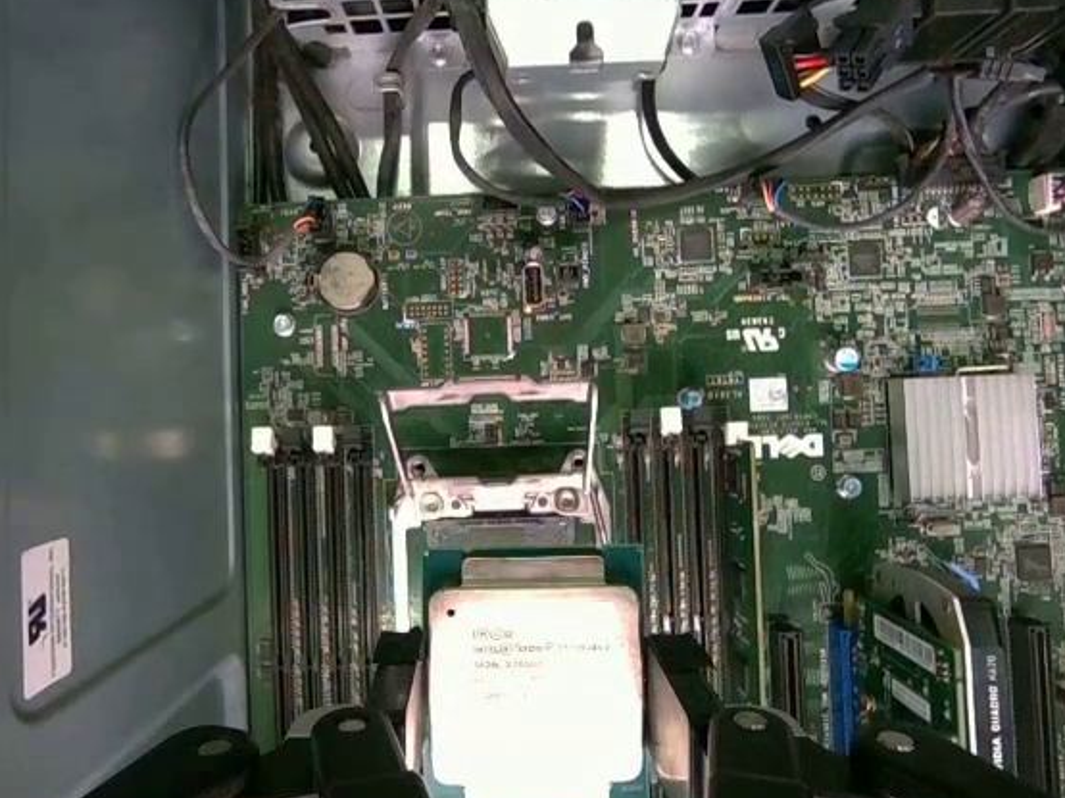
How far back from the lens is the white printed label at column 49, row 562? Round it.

16 cm.

